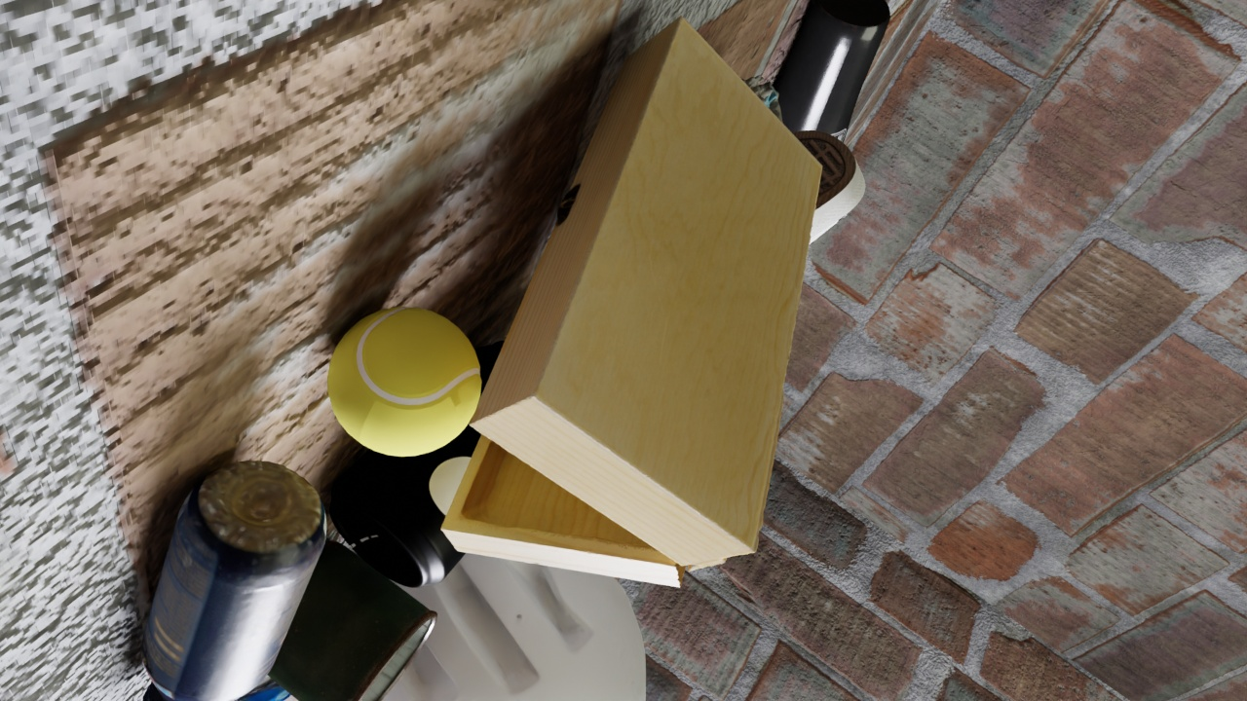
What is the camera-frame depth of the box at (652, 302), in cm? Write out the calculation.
Edge pixels: (685, 21), (534, 561)
Actual size across the line of sight ≈ 28.9 cm
Size in the image = √((685 - 534)² + (561 - 21)²) = 561 px
Focal length ≈ 890 px
Distance from the camera = focal length · actual size / size in the image = 890 · 28.9 / 561 = 45.8 cm
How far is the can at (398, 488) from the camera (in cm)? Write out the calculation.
Edge pixels: (478, 347), (432, 583)
Actual size across the line of sight ≈ 14.2 cm
Size in the image = √((478 - 432)² + (583 - 347)²) = 240 px
Distance from the camera = focal length · actual size / size in the image = 890 · 14.2 / 240 = 52.7 cm
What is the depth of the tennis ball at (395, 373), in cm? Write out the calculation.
Edge pixels: (327, 382), (482, 382)
Actual size across the line of sight ≈ 6.8 cm
Size in the image = 482 - 327 = 155 px
Distance from the camera = focal length · actual size / size in the image = 890 · 6.8 / 155 = 39.0 cm
